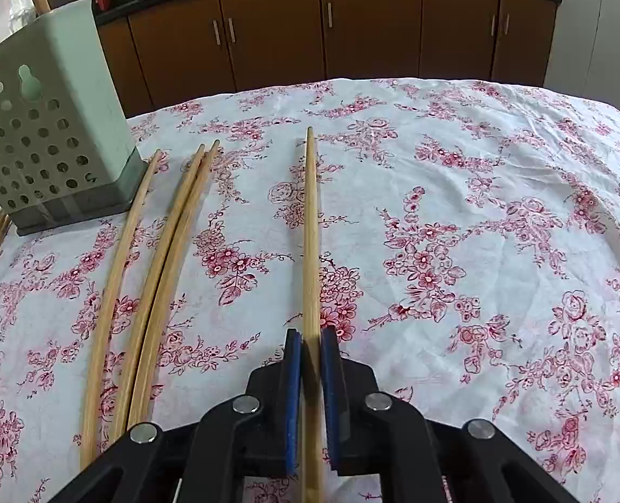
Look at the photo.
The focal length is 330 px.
* **depth to the spot at pixel <155, 243>:** 17.8 centimetres
* **range delta the spot at pixel <359, 135> minus the spot at pixel <394, 191>:** 4.6 centimetres
* **the spot at pixel <259, 389> camera distance:** 8.9 centimetres
